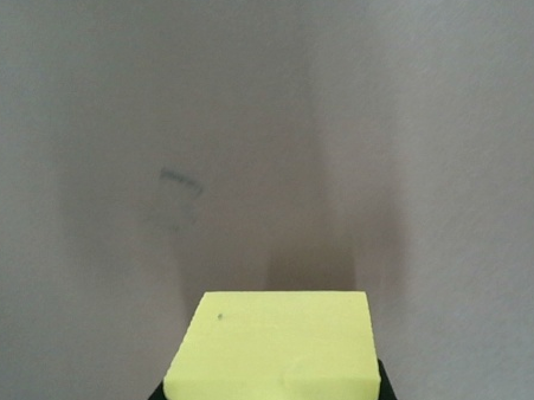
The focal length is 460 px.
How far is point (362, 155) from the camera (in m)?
0.186
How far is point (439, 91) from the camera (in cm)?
18.0
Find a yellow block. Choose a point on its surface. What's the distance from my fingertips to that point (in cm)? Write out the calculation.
Where the fingertips would meet: at (279, 397), depth ~ 16.4 cm
Yellow block: at (271, 381), depth ~ 12.4 cm
Forward = object depth - fingertip depth = 12.4 - 16.4 = -4.0 cm
Right of the fingertips ~ 0.1 cm
Down from the fingertips ~ -2.0 cm
Total distance = sqrt(forward**2 + right**2 + down**2) = sqrt((-4.0)**2 + 0.1**2 + (-2.0)**2) = 4.5 cm
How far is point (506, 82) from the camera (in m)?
0.177
